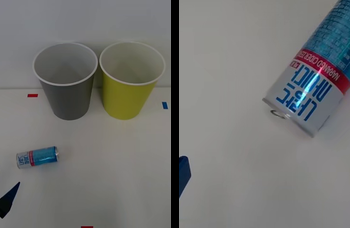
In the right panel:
**Question:** Guess how far pixel (301, 103) is from the lens. (Unit: centimetres)
**Answer:** 20.4 cm

**Question:** What distance separates pixel (214, 4) from the camera in centimetres?
**Answer:** 34.9 cm

**Question:** camera to pixel (262, 210) longer than camera to the can seen at (334, 57)?
**Answer:** Yes

**Question:** Camera-wise, pixel (323, 32) or pixel (331, 3), which is closer?
**Answer:** Pixel (323, 32)

**Question:** Depth to pixel (229, 55), please. (Unit: centimetres)
**Answer:** 31.3 cm

**Question:** For this image, determine the depth of pixel (249, 16). (Unit: centimetres)
**Answer:** 31.8 cm

**Question:** how far apart pixel (229, 55) and the can seen at (334, 57)
(Unit: centimetres)
**Answer:** 14.5 cm

